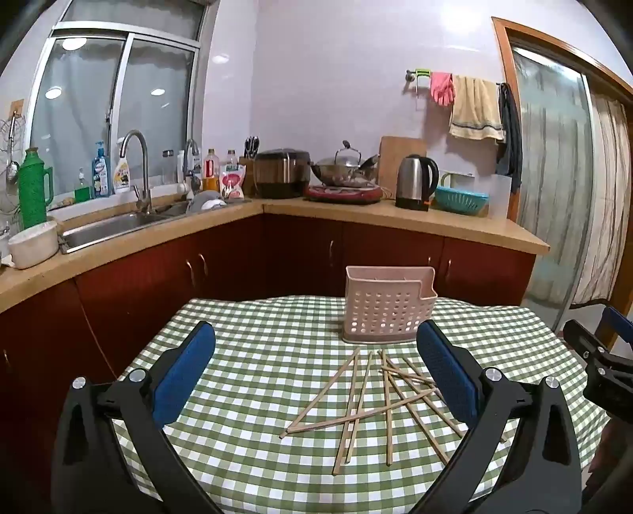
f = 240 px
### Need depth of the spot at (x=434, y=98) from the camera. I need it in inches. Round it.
Its depth is about 36 in.

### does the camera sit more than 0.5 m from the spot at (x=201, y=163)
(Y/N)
Y

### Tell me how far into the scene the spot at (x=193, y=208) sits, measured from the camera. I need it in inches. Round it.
37 in or so.

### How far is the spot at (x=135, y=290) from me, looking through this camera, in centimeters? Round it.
That's 53 cm.

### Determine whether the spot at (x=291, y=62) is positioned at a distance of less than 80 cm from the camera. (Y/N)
N

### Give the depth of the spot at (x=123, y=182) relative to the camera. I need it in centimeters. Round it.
The spot at (x=123, y=182) sits about 89 cm away.

